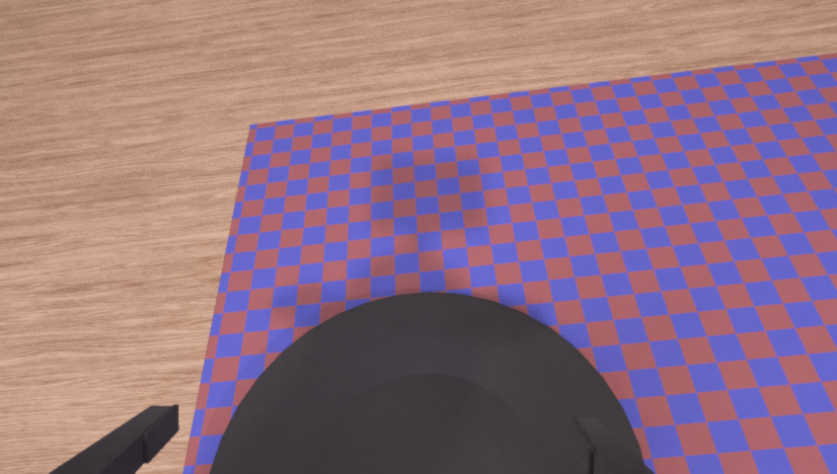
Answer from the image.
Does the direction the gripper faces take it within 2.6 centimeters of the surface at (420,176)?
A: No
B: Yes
A
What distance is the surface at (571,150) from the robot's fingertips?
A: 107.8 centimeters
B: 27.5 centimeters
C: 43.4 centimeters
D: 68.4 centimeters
C
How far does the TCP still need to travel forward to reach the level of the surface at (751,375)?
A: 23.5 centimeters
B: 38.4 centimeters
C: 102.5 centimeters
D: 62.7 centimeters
A
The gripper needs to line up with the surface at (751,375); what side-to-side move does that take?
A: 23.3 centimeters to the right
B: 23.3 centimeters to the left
A
